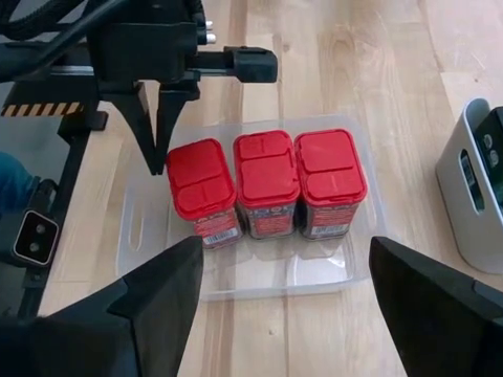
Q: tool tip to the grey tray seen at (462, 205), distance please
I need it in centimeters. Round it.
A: roughly 25 centimeters
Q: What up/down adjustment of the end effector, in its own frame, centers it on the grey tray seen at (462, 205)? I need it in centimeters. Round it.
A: 6 centimeters down
